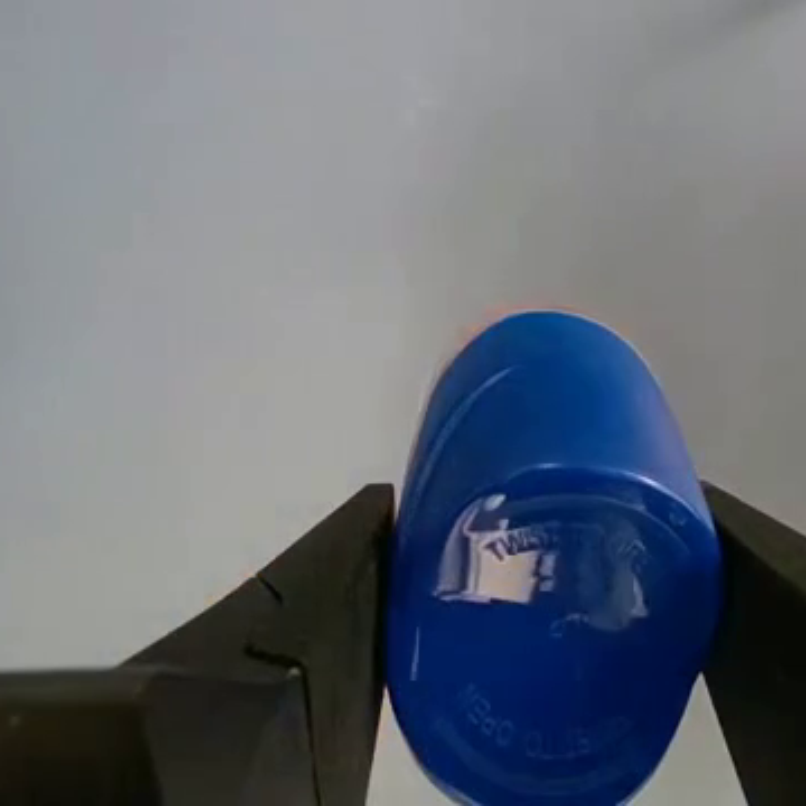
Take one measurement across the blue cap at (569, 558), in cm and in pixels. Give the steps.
True size: about 3.7 cm
Endpoints: (392, 558), (722, 558)
Apparent size = 722 - 392 = 330 px
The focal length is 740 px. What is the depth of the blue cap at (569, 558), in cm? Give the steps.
Distance = focal length * true size / apparent size = 740 * 3.7 / 330 = 8.3 cm
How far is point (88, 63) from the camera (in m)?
0.350
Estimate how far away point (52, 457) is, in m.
0.348
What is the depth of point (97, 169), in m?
0.350
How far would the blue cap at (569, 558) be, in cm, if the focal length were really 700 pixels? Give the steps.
Distance = focal length * true size / apparent size = 700 * 3.7 / 330 = 7.8 cm
